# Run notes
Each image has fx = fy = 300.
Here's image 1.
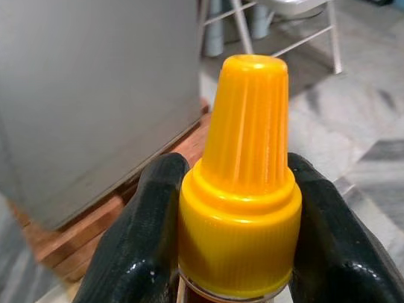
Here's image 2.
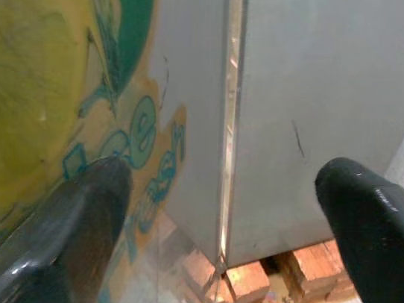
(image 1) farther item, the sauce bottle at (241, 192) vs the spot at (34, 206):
the spot at (34, 206)
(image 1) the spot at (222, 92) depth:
6 cm
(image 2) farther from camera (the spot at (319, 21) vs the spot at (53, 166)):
the spot at (319, 21)
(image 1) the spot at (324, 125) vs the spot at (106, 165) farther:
the spot at (324, 125)
